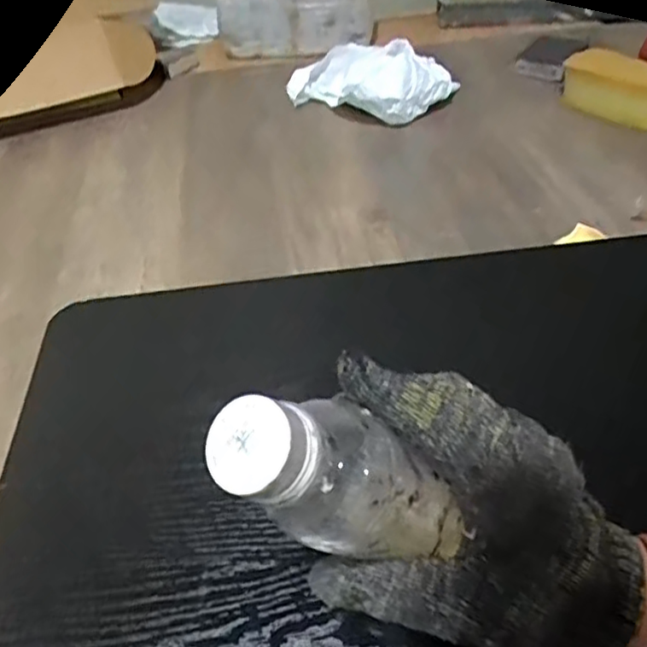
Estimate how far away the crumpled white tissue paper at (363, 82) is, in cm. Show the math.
Edge pixels: (286, 84), (460, 84)
Real size ~ 22.3 cm
Apparent size = 460 - 286 = 174 px
Focal length ~ 650 px
Depth = focal length * real size / apparent size = 650 * 22.3 / 174 = 83.3 cm
